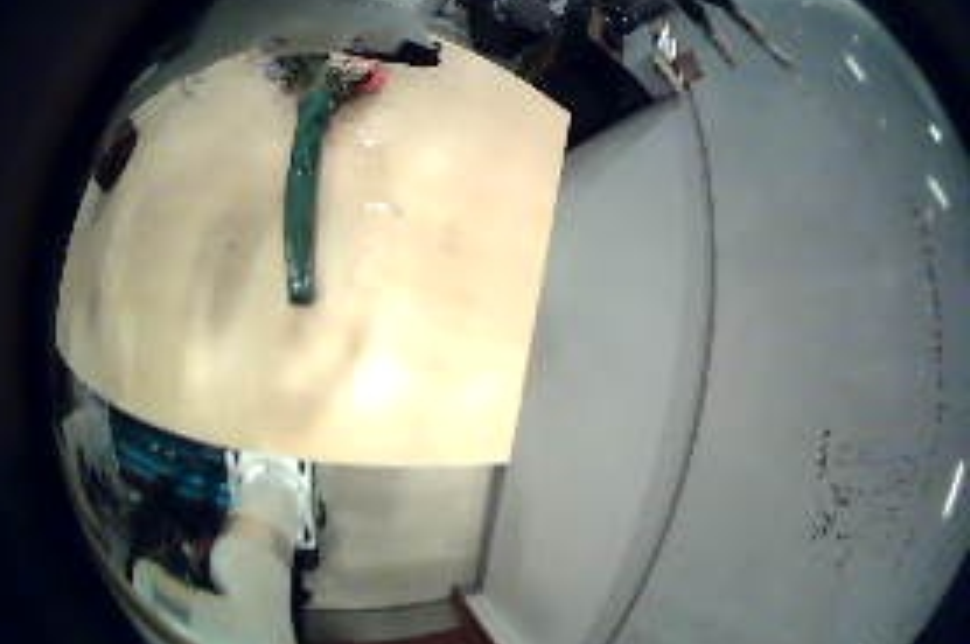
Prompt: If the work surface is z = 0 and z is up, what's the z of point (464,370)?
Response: 0.0 cm

